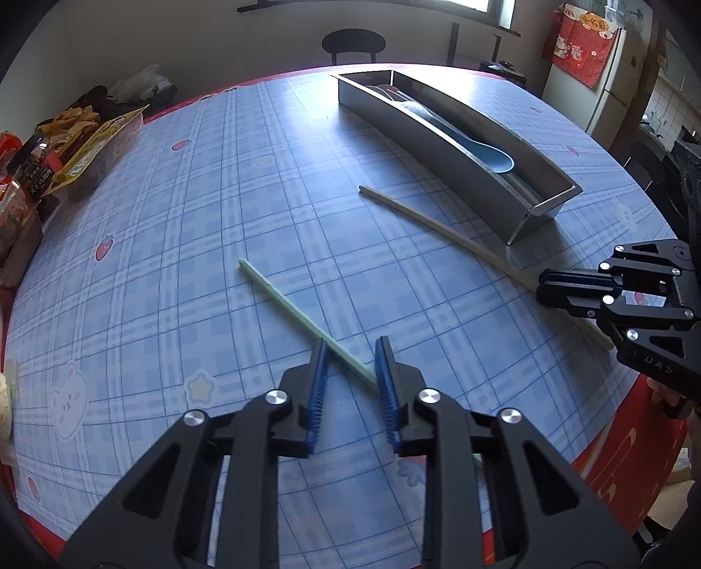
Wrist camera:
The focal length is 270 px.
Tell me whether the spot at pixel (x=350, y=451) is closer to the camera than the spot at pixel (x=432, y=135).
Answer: yes
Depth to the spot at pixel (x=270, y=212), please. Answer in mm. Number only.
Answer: 182
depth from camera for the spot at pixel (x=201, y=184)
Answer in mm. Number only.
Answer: 204
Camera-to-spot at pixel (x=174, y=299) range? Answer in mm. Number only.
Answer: 145
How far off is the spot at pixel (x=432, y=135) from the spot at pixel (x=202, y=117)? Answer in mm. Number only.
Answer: 323
